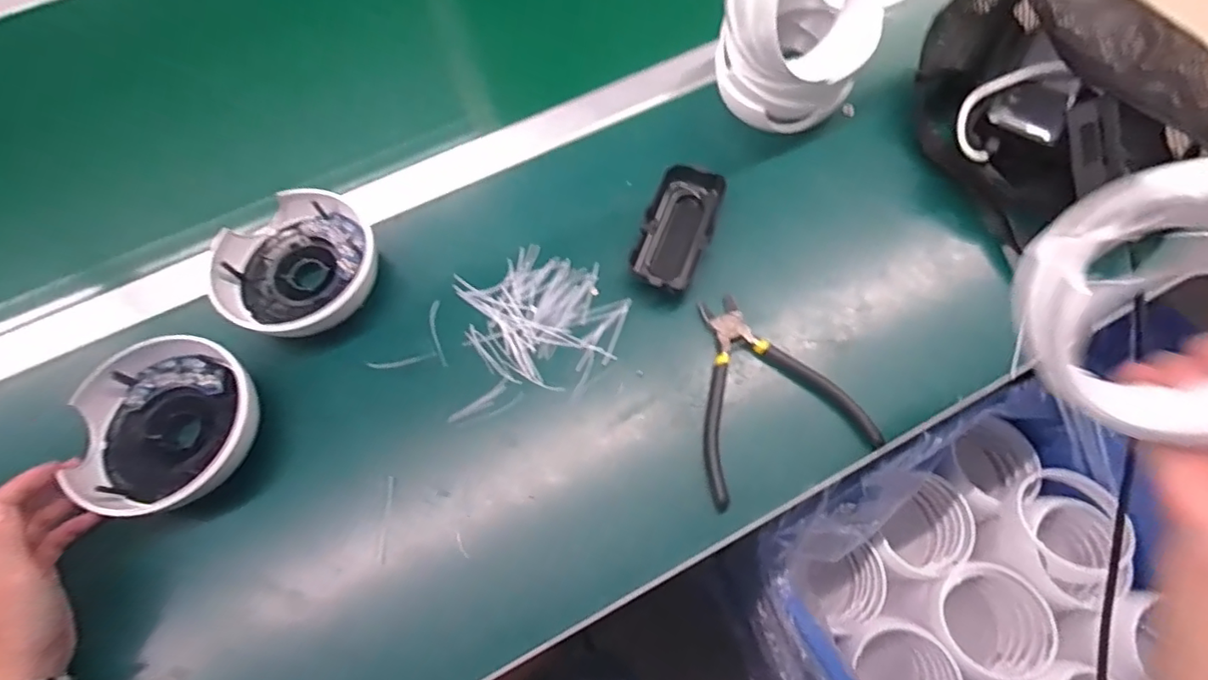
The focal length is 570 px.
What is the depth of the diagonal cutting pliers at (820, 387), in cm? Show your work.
Edge pixels: (724, 297), (724, 510)
Actual span across the line of sight ≈ 14.9 cm
Span in the image = 510 − 297 = 213 px
Distance from the camera = focal length × actual span ÷ span in the image = 570 × 14.9 ÷ 213 = 39.9 cm
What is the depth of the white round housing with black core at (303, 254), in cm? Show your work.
Edge pixels: (210, 262), (378, 262)
Actual span across the line of sight ≈ 12.7 cm
Span in the image = 378 − 210 = 168 px
Distance from the camera = focal length × actual span ÷ span in the image = 570 × 12.7 ÷ 168 = 43.1 cm
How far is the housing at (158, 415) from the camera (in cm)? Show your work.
Edge pixels: (70, 405), (260, 407)
Actual span across the line of sight ≈ 12.7 cm
Span in the image = √((260 − 70)² + (407 − 405)²) = 190 px
Distance from the camera = focal length × actual span ÷ span in the image = 570 × 12.7 ÷ 190 = 38.1 cm
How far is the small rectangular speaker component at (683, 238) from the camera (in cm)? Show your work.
Edge pixels: (698, 169), (656, 288)
Actual span across the line of sight ≈ 9.9 cm
Span in the image = √((698 − 656)² + (288 − 169)²) = 126 px
Distance from the camera = focal length × actual span ÷ span in the image = 570 × 9.9 ÷ 126 = 44.8 cm
